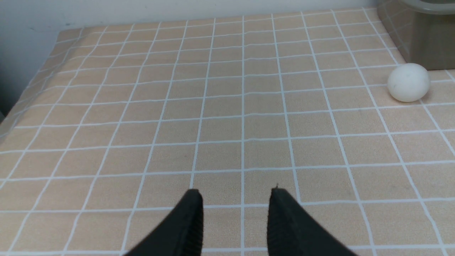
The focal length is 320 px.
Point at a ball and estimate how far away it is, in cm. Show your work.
Location: (408, 82)
Edges: (402, 64), (414, 100)
Size in the image = sqrt((414 - 402)^2 + (100 - 64)^2) = 38 px
Real size ≈ 3.9 cm
Distance = focal length * real size / size in the image = 320 * 3.9 / 38 = 32.8 cm
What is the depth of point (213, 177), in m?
0.30
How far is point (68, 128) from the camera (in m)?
0.37
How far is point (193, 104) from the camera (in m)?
0.38
